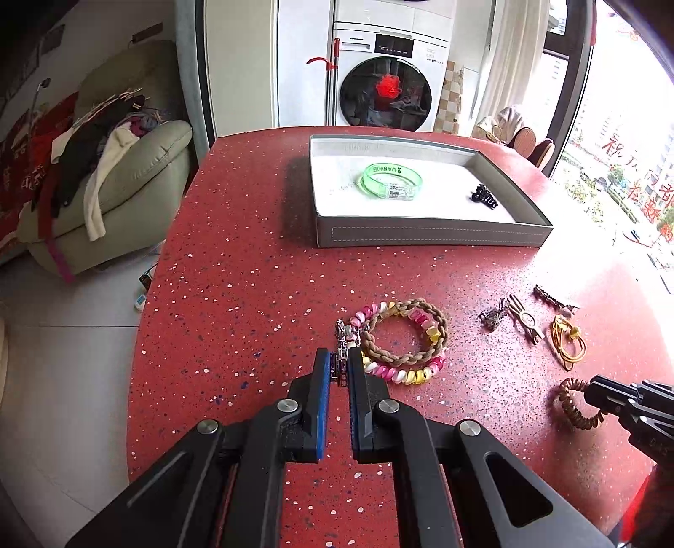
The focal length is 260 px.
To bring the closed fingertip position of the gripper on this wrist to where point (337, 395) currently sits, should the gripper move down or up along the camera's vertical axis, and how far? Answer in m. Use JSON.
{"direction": "down", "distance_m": 0.033}

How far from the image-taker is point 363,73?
0.950 meters

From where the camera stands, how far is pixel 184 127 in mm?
761

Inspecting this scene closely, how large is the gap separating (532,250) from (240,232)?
34.4 cm

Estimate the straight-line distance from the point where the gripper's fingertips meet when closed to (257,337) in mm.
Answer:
76

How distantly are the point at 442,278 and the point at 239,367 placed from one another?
0.181m

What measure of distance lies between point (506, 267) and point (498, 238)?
3.4 cm

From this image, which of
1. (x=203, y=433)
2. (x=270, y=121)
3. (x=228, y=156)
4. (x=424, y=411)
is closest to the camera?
(x=203, y=433)

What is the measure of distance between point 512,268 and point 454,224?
0.090m

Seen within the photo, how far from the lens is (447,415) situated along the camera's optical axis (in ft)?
0.480

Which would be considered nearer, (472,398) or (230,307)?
(472,398)

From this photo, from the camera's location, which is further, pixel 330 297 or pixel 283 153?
pixel 283 153

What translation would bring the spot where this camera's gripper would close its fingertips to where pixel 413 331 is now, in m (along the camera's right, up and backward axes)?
(0.055, 0.003, -0.055)

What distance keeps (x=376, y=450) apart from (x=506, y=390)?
0.492 feet

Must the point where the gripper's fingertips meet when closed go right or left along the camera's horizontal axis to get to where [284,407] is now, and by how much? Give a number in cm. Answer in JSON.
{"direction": "left", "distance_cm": 1.8}

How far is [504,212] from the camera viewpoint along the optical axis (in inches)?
11.91

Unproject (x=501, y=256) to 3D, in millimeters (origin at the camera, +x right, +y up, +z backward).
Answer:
(179, 35, -246)

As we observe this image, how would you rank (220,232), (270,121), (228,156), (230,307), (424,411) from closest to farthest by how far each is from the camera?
(424,411)
(230,307)
(220,232)
(228,156)
(270,121)

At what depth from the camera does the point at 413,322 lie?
190mm

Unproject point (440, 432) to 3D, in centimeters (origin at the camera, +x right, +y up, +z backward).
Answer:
(3.2, -4.6, -6.9)

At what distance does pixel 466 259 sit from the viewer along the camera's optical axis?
0.779 ft

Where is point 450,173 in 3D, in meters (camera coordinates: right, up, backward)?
(0.177, 0.183, -0.357)

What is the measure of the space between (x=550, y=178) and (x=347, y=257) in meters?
1.472

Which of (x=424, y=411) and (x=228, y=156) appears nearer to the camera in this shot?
(x=424, y=411)

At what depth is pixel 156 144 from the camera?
60.7cm

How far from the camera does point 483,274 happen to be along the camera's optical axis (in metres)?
0.227

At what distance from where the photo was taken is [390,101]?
107.9 cm
